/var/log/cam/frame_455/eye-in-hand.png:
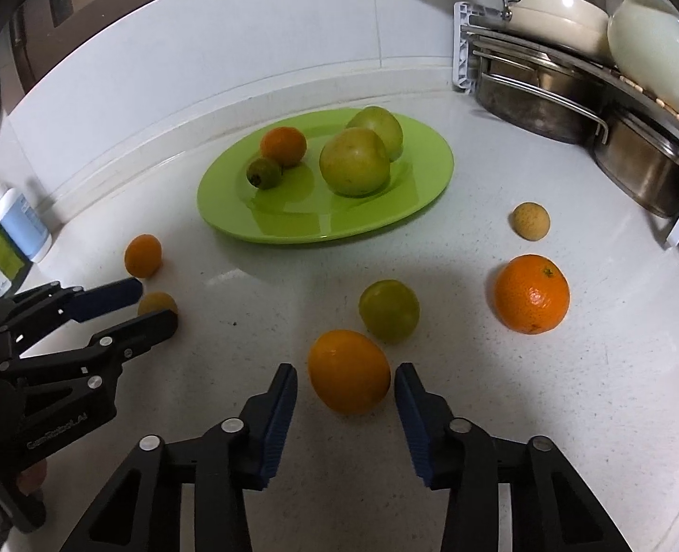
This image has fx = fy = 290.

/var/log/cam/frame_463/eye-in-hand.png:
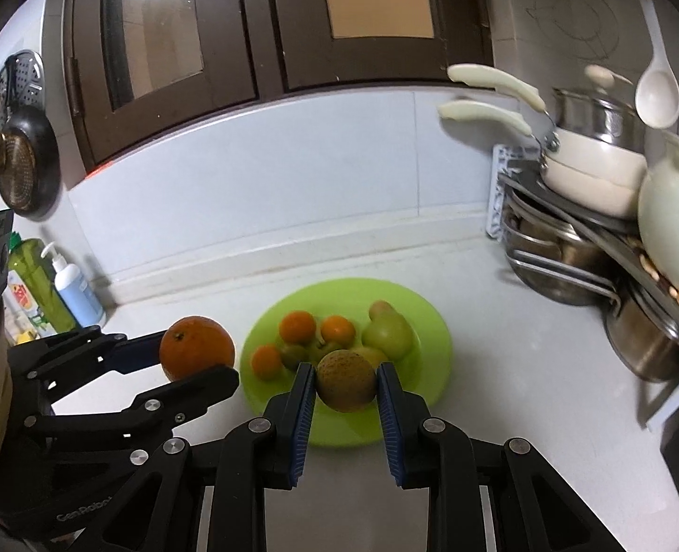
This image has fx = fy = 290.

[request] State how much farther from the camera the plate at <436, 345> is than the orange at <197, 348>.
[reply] About 0.151 metres.
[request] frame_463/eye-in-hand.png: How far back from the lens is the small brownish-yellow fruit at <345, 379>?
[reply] About 0.108 metres.
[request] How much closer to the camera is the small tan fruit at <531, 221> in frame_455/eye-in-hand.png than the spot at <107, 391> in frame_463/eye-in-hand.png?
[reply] 0.125 metres.
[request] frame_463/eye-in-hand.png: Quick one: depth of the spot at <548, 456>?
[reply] About 0.168 metres.
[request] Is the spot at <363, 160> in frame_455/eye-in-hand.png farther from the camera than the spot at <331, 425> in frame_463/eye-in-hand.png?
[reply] No.
